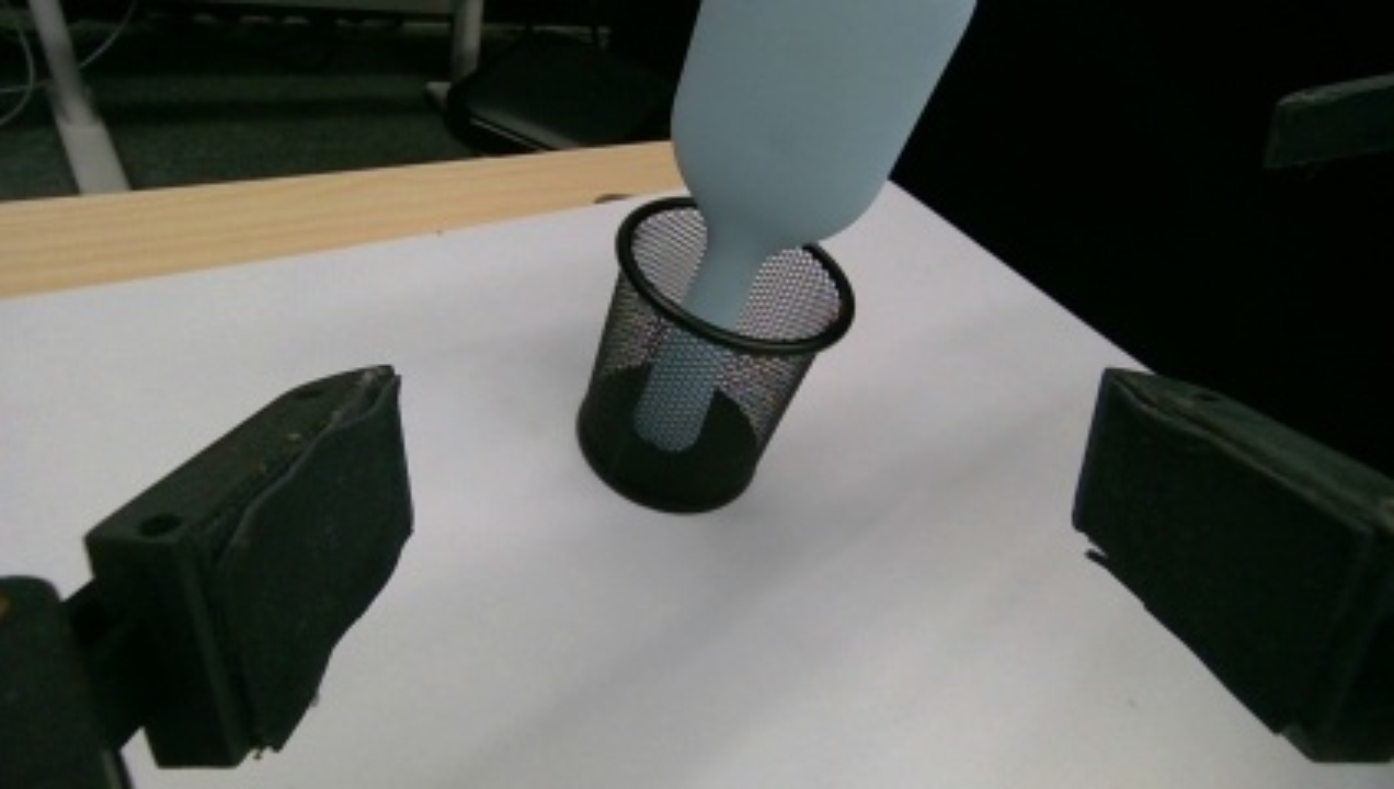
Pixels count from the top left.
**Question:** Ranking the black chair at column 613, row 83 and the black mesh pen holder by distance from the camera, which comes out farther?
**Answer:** The black chair

